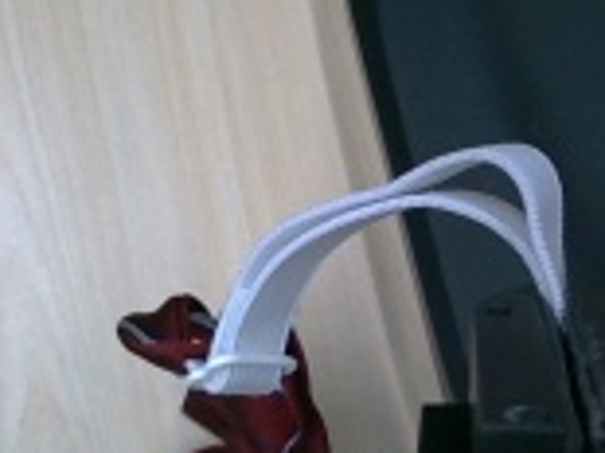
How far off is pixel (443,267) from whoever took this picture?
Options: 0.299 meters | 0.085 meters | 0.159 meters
0.299 meters
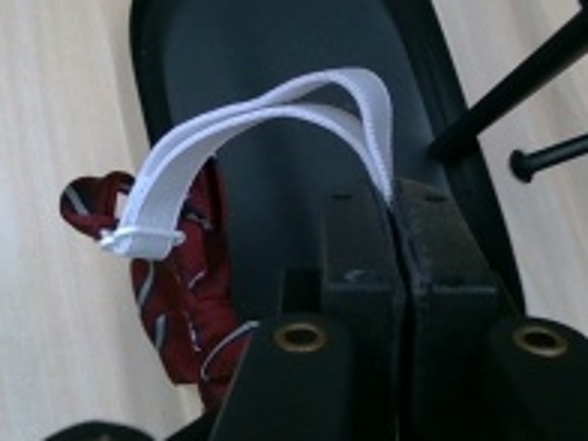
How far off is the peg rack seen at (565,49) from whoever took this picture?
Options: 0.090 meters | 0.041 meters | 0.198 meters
0.198 meters
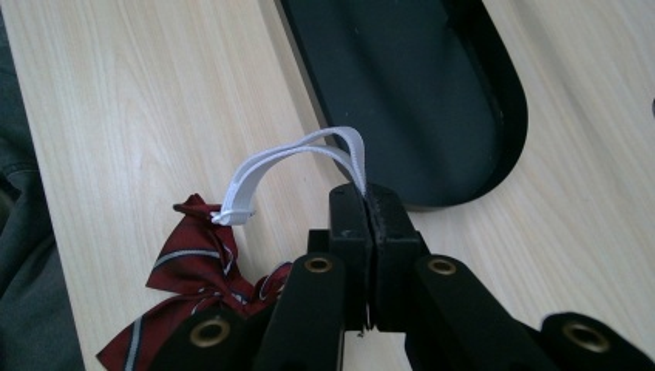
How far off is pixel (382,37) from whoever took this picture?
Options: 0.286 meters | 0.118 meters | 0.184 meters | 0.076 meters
0.286 meters
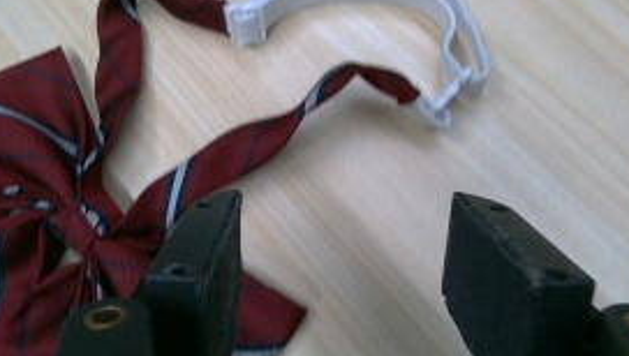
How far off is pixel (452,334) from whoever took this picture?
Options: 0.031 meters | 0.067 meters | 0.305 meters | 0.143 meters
0.143 meters
